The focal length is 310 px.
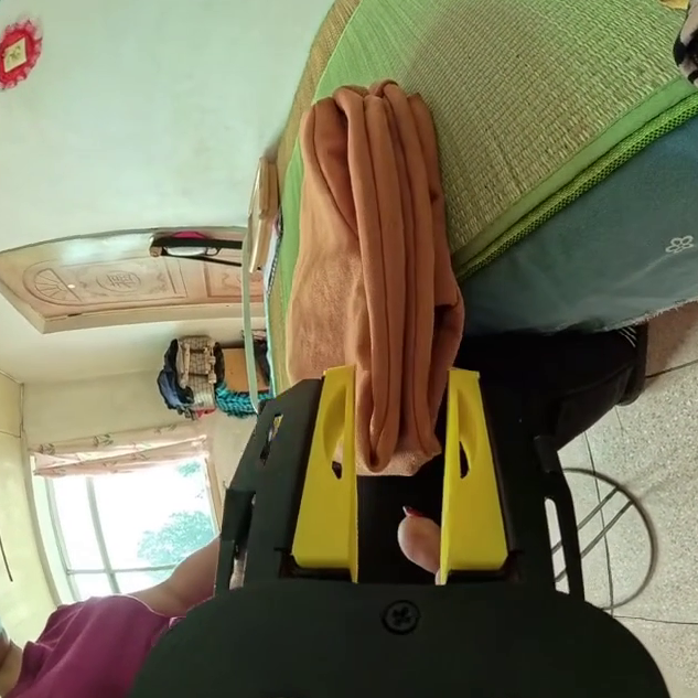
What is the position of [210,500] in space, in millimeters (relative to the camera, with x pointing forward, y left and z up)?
(3232, 1713, -1721)

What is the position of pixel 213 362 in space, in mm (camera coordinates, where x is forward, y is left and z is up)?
(2698, 1237, -99)

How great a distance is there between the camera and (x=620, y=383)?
0.373 metres

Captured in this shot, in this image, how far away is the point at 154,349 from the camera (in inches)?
110.12

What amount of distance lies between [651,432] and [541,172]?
70.3cm

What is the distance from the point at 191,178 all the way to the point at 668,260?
1.620m

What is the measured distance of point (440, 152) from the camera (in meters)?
0.270

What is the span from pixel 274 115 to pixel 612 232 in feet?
4.245

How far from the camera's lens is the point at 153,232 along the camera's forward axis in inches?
58.71

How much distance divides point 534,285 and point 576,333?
0.228m

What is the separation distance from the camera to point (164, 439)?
300.9cm

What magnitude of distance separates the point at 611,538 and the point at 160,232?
231.0 cm

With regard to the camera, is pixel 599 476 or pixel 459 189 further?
pixel 599 476

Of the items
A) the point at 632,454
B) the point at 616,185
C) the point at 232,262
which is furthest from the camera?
the point at 232,262

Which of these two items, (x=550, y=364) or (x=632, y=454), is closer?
(x=550, y=364)

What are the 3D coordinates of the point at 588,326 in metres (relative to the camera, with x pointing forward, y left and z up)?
(0.351, -0.335, 0.039)

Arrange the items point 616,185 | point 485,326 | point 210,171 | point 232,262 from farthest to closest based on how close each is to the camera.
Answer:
point 232,262, point 210,171, point 485,326, point 616,185

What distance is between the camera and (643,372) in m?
0.463

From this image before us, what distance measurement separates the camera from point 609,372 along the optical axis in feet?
1.149

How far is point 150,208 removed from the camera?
132.3 cm

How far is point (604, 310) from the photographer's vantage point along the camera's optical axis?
26.7 centimetres

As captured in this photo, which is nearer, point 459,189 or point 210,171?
point 459,189

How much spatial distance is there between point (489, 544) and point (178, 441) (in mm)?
3700
